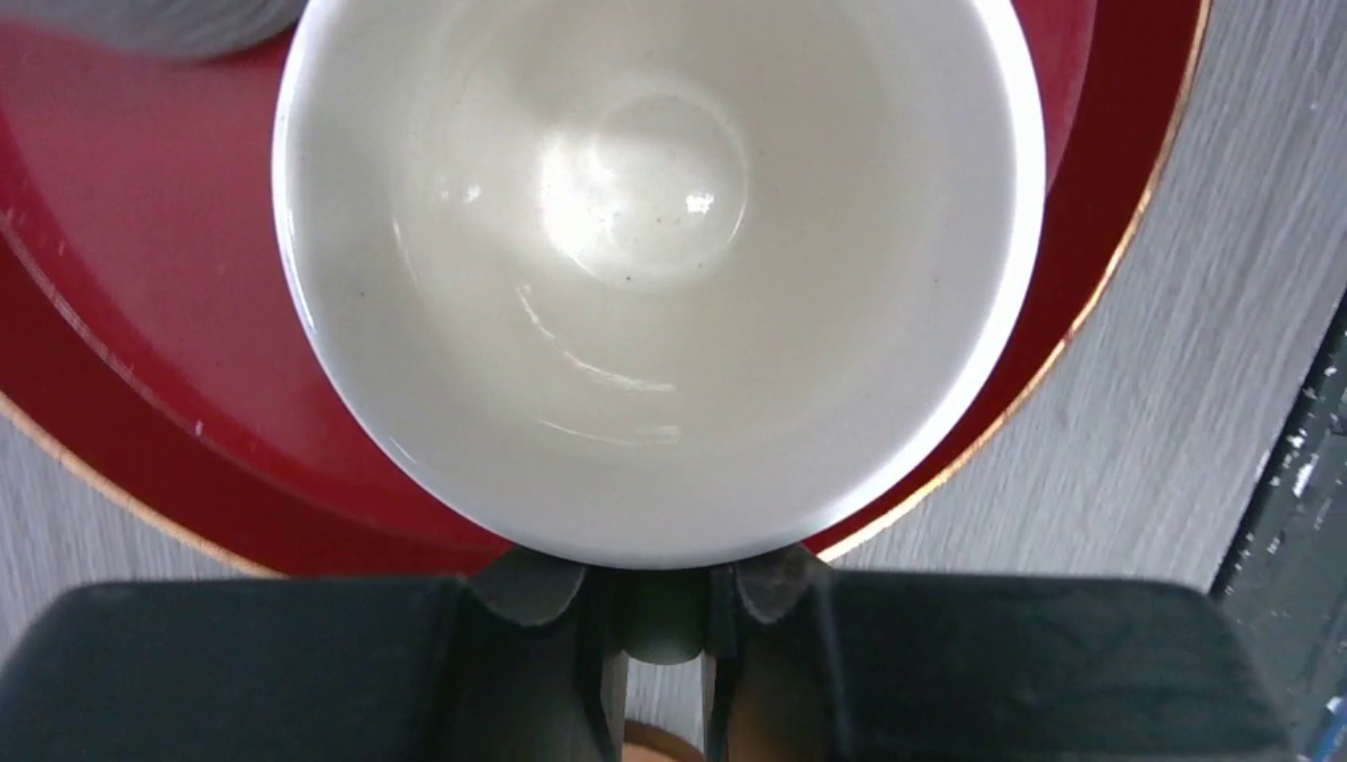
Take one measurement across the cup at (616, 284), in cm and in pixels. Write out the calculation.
True size ≈ 8.0 cm
Opposite edges: (289, 284), (1026, 284)
Apparent size = 1026 − 289 = 737 px
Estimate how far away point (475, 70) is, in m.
0.100
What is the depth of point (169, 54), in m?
0.158
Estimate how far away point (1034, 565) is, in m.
0.222
